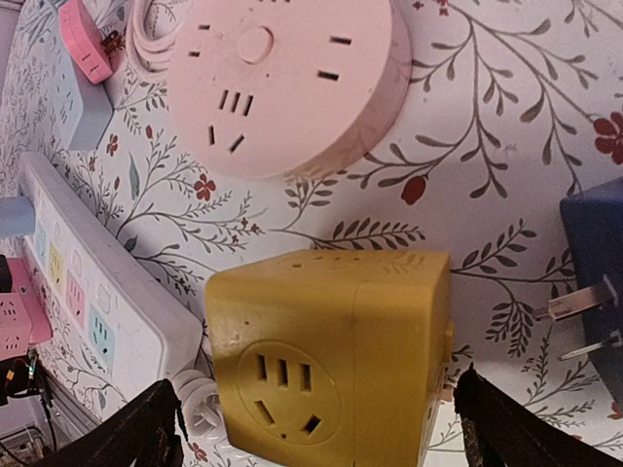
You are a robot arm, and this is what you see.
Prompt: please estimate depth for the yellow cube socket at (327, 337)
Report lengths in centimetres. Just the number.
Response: 7

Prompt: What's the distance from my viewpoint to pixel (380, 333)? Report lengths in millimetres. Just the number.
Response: 65

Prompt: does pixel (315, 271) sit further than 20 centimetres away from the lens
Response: no

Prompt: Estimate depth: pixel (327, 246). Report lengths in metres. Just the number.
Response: 0.13

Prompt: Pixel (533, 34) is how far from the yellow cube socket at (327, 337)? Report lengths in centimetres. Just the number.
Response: 12

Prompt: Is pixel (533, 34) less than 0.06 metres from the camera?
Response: no

